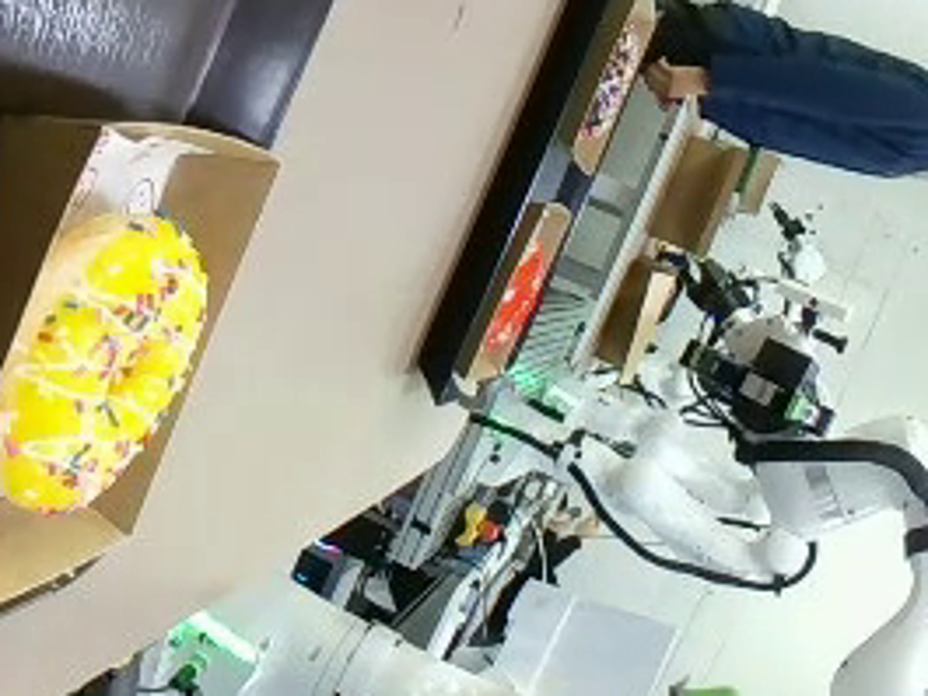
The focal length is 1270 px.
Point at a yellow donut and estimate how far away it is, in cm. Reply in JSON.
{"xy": [120, 295], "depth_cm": 35.5}
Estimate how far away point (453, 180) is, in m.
0.813
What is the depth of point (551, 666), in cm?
278.2
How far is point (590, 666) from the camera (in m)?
2.772
